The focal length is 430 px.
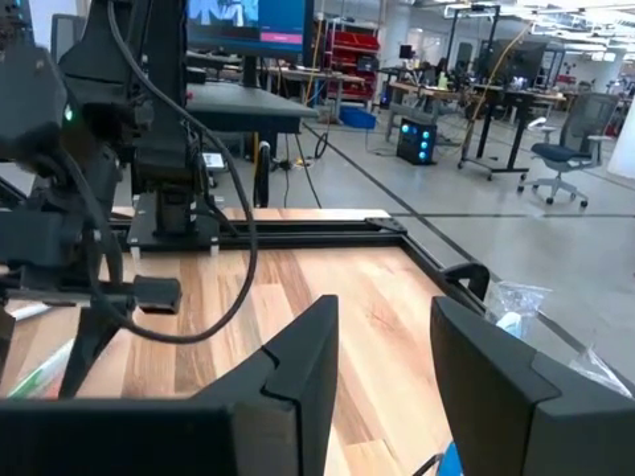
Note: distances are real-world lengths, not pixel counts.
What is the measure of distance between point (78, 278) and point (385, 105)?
6.161 metres

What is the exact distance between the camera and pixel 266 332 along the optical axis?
19.11 inches

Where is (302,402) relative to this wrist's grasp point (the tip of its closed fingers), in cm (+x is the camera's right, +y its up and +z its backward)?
(-1.9, -0.5, 4.7)

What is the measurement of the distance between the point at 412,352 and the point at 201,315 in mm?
244

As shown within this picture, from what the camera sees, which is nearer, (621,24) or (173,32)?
(173,32)

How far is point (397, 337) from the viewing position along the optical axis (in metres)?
0.500

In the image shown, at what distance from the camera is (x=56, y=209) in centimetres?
32.0

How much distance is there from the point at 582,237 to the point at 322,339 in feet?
13.184

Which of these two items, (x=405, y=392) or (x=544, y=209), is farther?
(x=544, y=209)

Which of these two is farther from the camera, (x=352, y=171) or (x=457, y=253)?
(x=352, y=171)

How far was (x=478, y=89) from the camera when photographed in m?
4.828

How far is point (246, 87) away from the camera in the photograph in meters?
1.452

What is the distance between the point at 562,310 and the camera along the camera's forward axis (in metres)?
2.339

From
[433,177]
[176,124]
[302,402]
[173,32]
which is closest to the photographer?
[302,402]

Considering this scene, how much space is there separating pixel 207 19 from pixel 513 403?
123.3 centimetres

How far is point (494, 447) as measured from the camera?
0.224 feet

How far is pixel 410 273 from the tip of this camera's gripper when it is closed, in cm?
56.2

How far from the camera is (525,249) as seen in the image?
3.071 metres

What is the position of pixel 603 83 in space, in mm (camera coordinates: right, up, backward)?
(3724, 2006, -5319)

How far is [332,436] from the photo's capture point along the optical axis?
0.361 metres

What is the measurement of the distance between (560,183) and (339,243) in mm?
4469

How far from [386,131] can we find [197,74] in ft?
16.013

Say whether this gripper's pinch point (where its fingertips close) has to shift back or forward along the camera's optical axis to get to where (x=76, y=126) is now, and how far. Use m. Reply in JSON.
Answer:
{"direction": "forward", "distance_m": 0.199}

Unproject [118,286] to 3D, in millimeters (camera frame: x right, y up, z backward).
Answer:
(-148, -36, -330)

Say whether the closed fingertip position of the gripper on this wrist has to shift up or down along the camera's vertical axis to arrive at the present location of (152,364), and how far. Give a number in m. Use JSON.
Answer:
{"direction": "down", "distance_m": 0.103}

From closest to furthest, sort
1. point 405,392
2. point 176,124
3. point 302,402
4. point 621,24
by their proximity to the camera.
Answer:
point 302,402
point 405,392
point 176,124
point 621,24

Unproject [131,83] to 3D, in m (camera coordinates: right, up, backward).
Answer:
(-0.160, 0.133, -0.380)
